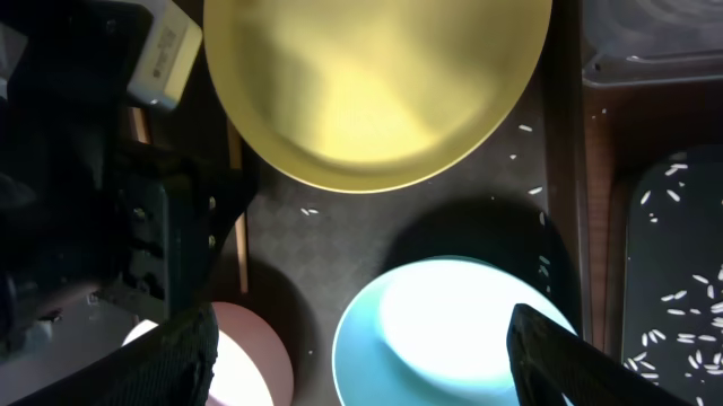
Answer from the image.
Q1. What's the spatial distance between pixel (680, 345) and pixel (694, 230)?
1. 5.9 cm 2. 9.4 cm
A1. 1.

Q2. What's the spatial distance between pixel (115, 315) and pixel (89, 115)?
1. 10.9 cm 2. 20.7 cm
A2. 2.

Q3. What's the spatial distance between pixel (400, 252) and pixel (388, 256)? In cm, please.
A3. 0.8 cm

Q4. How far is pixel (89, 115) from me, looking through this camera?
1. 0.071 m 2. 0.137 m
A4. 2.

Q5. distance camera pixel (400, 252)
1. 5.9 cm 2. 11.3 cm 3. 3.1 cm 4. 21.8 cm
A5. 4.

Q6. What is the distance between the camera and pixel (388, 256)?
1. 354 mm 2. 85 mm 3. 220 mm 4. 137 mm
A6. 3.

